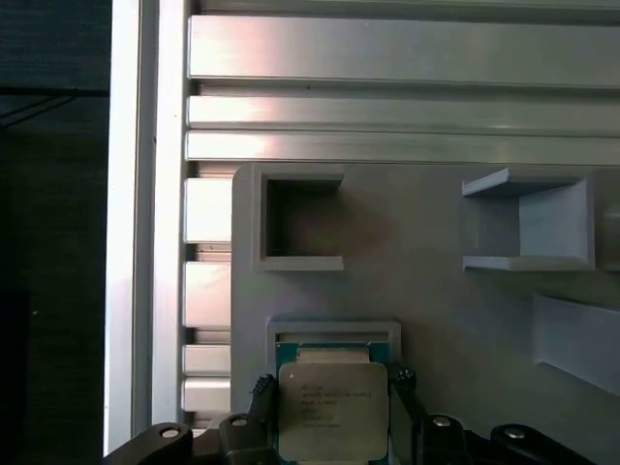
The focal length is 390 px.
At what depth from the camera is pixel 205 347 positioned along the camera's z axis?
0.183 m

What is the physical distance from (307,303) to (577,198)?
0.383ft

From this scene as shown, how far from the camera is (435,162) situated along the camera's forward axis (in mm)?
186

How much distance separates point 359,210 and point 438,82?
0.247ft

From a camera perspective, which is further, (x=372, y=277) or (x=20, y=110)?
(x=20, y=110)

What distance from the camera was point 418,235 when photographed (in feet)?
0.587

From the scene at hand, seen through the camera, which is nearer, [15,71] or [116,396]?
[116,396]

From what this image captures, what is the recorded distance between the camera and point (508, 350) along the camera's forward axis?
17.9 centimetres

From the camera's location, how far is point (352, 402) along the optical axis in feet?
0.486

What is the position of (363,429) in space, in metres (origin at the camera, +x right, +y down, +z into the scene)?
(0.021, 0.074, 0.148)

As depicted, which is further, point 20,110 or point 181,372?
point 20,110

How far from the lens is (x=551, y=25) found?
0.188 m

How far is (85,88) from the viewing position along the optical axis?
3.373 feet

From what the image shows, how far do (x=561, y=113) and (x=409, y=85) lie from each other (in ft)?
0.253

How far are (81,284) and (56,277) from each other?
0.070 metres

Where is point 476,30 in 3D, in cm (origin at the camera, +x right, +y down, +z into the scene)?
(8.2, -10.2, 18.7)

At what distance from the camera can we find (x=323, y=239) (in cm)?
17.8

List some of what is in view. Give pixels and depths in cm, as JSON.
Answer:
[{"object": "grey plastic tray", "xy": [436, 301], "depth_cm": 17.8}, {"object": "cpu", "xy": [334, 412], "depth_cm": 14.8}]
